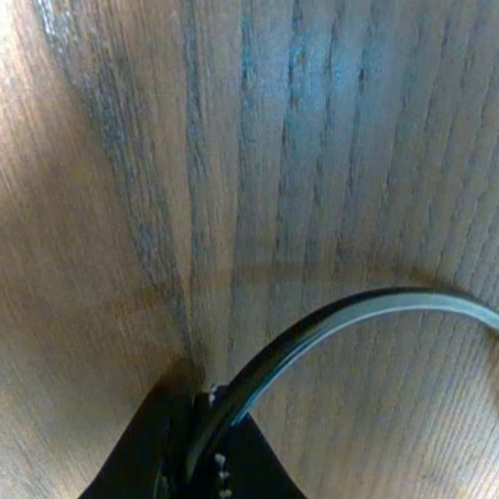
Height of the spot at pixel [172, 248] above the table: 0.00 metres
